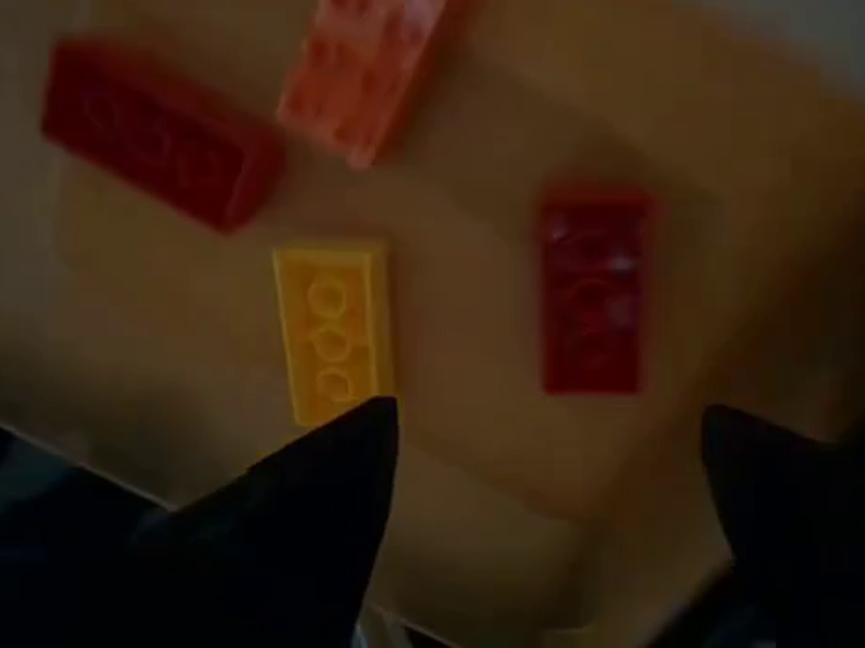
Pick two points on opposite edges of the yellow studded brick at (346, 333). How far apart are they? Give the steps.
Real size ≈ 3.6 cm
Edge pixels: (283, 338), (389, 331)
Size in the image = sqrt((389 - 283)^2 + (338 - 331)^2) = 106 px
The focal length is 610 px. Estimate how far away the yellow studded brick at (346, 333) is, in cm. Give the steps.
Distance = focal length * real size / size in the image = 610 * 3.6 / 106 = 20.7 cm
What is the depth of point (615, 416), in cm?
22.4
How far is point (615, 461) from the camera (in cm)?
23.2
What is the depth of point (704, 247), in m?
0.198
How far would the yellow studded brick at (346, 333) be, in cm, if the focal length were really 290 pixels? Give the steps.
Distance = focal length * real size / size in the image = 290 * 3.6 / 106 = 9.8 cm
